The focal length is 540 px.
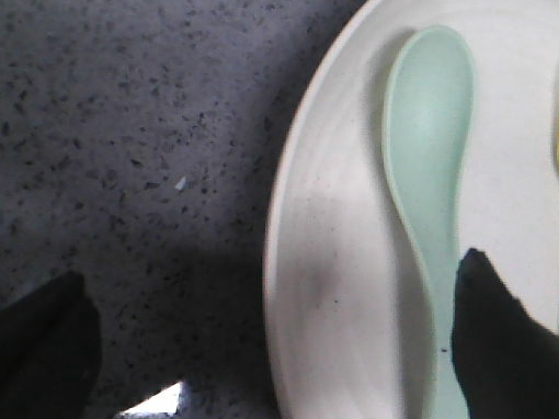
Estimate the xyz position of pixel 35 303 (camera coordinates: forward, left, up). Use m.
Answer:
(0.088, 0.039, -0.015)

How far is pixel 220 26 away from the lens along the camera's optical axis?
0.551ft

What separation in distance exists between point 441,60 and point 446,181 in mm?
39

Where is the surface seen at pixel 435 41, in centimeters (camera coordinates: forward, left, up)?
(16.8, -4.9, 5.3)

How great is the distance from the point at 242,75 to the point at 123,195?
53mm

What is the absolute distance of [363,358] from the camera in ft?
0.593

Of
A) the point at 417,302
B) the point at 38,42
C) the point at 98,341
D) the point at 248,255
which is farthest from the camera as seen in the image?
the point at 417,302

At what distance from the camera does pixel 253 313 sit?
167mm

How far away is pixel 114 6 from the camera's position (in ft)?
0.510

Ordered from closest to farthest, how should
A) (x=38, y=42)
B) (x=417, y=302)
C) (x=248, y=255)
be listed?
(x=38, y=42) < (x=248, y=255) < (x=417, y=302)

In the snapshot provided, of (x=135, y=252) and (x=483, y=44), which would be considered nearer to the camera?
(x=135, y=252)

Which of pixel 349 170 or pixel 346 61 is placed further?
pixel 349 170

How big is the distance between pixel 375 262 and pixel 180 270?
0.222 feet

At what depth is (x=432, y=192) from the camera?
0.177m

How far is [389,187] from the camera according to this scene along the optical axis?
187 mm

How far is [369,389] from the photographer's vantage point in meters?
0.181

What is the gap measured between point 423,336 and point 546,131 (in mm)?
97

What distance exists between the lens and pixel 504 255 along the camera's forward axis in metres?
0.209

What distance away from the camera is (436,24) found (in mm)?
172

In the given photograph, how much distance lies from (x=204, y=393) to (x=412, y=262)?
83 millimetres

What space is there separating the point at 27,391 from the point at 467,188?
167 millimetres

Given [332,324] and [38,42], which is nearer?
[38,42]

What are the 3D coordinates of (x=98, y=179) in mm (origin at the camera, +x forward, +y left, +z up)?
(151, 50, 8)
